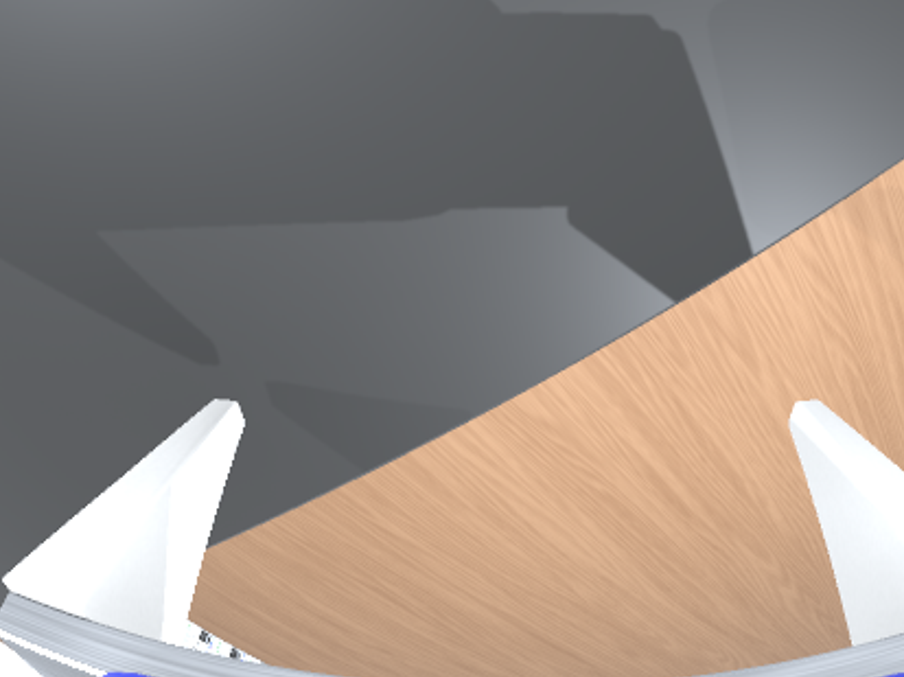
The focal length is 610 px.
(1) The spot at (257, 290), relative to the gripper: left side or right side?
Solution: left
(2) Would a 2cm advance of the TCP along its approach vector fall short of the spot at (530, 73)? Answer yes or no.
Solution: no
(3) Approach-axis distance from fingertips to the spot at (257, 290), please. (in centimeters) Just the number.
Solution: 0.8
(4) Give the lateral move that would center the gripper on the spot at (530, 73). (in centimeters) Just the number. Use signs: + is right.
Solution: 0.2
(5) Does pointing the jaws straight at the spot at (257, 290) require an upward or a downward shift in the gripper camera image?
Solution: up
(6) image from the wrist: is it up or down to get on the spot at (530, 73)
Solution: up
